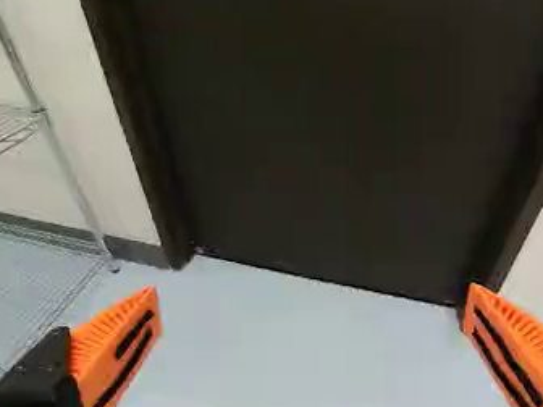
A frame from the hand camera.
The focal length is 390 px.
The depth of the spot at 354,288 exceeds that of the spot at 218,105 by 196 millimeters.
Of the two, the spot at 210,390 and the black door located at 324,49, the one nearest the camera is the black door located at 324,49.
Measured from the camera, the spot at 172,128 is 1090 millimeters away.
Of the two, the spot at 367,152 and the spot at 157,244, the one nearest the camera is the spot at 367,152.
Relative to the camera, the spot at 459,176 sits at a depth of 870 millimeters.
